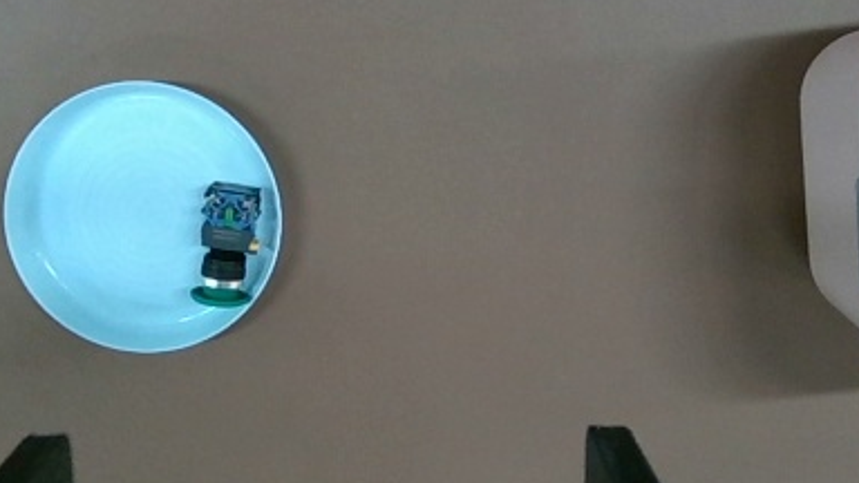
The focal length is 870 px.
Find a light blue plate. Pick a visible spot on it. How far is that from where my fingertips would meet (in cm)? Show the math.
Where the fingertips would meet: pixel (335, 444), depth ≈ 16.4 cm
Light blue plate: pixel (110, 175), depth ≈ 58.9 cm
Forward = object depth - fingertip depth = 58.9 - 16.4 = 42.5 cm
Right of the fingertips ≈ -17.9 cm
Down from the fingertips ≈ -2.2 cm
Distance = sqrt(forward^2 + right^2 + down^2) = sqrt(42.5^2 + (-17.9)^2 + (-2.2)^2) = 46.2 cm
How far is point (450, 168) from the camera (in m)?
0.591
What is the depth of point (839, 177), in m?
0.503
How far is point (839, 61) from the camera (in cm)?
51.6
